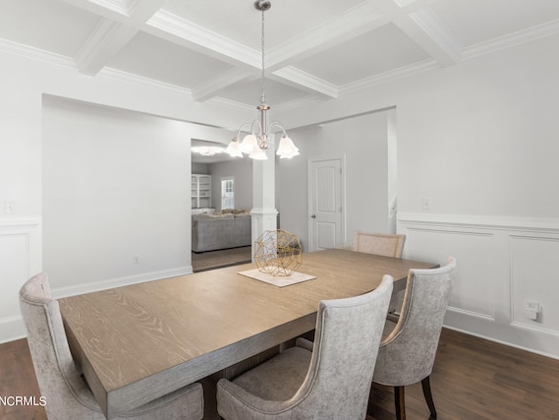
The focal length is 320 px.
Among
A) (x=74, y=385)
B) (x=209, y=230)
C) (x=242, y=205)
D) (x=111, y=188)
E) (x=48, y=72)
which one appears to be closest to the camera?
(x=74, y=385)

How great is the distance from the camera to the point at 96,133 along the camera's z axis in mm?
3958

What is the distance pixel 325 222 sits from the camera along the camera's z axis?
5909 mm

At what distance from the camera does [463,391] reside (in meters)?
2.00

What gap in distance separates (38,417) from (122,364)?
4.52 ft

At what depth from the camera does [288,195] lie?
21.5 ft

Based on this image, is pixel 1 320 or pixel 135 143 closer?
pixel 1 320

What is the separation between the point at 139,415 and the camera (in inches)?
41.5

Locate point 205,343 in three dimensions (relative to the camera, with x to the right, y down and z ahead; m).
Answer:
(-0.25, 0.45, 1.08)

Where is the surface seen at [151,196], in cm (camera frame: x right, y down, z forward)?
(-180, -19, 449)

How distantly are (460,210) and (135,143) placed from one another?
3.93 m

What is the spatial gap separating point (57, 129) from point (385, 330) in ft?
13.1

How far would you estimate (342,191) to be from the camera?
18.5 feet

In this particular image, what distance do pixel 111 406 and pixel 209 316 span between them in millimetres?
526

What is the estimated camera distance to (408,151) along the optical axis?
3.22 metres

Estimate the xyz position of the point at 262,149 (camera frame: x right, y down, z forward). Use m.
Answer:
(-0.11, -0.39, 2.08)

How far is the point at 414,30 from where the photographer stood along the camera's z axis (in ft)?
7.35

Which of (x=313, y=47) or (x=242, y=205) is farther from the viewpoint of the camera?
(x=242, y=205)

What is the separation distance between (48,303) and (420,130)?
3.16 metres

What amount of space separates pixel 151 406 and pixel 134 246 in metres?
3.61

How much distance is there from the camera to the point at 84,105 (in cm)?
385

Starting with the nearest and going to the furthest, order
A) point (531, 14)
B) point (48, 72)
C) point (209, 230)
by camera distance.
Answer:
point (531, 14), point (48, 72), point (209, 230)

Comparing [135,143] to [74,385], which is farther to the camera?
[135,143]
